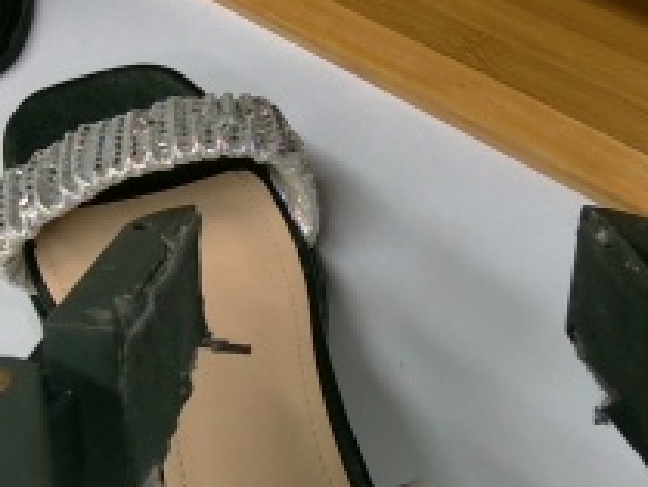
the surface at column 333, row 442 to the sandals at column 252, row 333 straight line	3.8 centimetres
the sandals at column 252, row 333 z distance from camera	18.1 centimetres
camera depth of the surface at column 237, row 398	16.7 centimetres
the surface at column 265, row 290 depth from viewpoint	19.0 centimetres
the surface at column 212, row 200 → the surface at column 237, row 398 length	6.8 centimetres
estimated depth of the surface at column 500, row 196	23.0 centimetres
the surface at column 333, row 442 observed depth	15.8 centimetres
